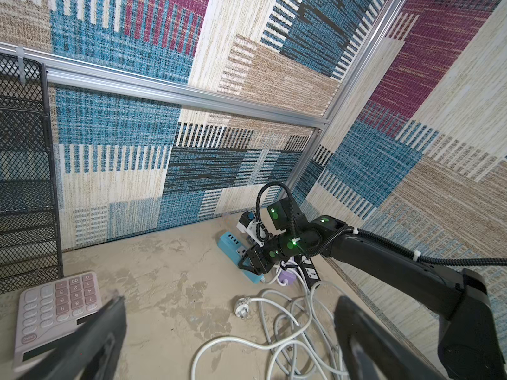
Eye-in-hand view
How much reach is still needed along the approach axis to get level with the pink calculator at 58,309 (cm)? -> Around 18.3 cm to go.
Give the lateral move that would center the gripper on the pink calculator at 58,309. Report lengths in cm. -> For the pink calculator at 58,309: 30.9 cm left.
